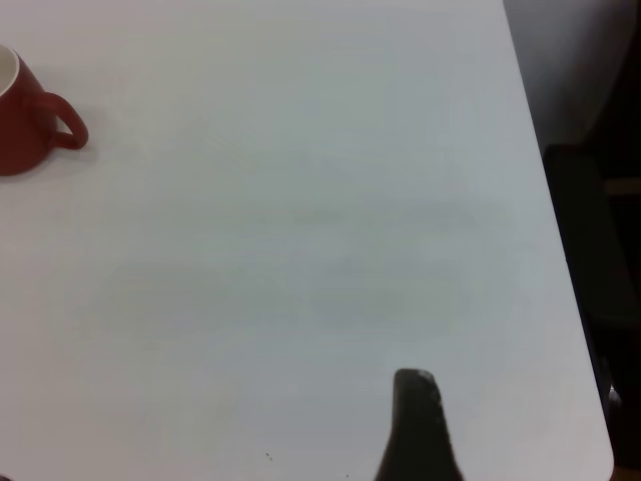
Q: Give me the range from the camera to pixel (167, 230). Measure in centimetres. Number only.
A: 52.3
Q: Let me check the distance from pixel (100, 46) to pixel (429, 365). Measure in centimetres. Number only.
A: 44.9
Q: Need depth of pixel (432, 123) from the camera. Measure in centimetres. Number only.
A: 58.7
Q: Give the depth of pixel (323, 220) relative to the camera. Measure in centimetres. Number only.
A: 53.2
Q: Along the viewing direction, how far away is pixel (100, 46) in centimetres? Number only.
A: 62.2
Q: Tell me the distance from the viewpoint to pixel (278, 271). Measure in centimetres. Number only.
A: 50.7
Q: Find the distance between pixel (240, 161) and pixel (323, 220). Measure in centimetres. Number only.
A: 9.7
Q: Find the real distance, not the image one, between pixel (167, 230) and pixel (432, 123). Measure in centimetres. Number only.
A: 26.8
